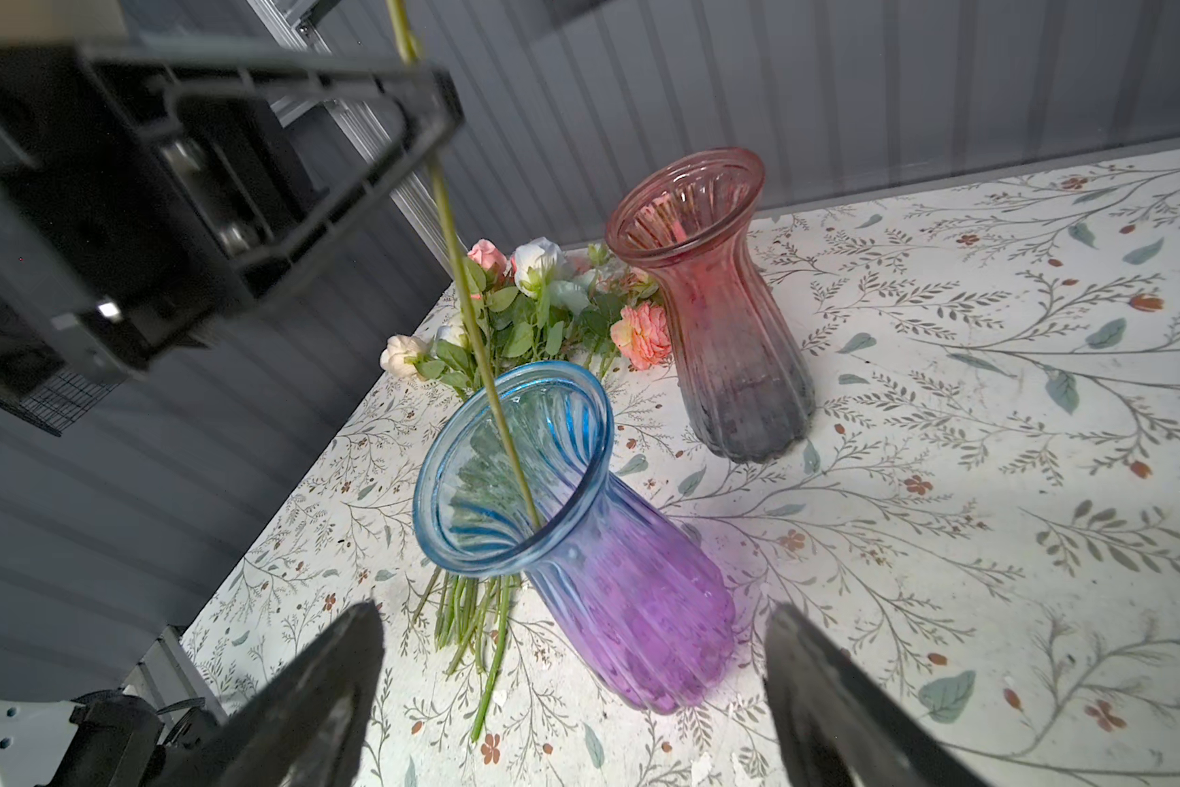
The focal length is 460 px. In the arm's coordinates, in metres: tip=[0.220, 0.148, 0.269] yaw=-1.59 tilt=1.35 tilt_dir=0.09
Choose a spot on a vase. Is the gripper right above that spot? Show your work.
Vase: pixel (752, 414)
Where the gripper would land: below the image
Offset right in the image ≈ 0.058 m
Offset up in the image ≈ 0.196 m
Image right, in the arm's axes = (cos(yaw), sin(yaw)) = (cos(-1.59), sin(-1.59)) = (-0.019, -1.000)
Image up, in the arm's axes = (-sin(yaw), cos(yaw)) = (1.000, -0.019)
Move = offset right × image right + offset up × image up = 0.058 × (-0.019, -1.000) + 0.196 × (1.000, -0.019) = (0.195, -0.062) m
Target = tip + move = (0.220, 0.148) + (0.195, -0.062) = (0.415, 0.086) m
Distance to move = √(0.195² + (-0.062)²) = 0.205 m
Lined up (within 0.02 m)? 0.205 ≥ 0.02, so no
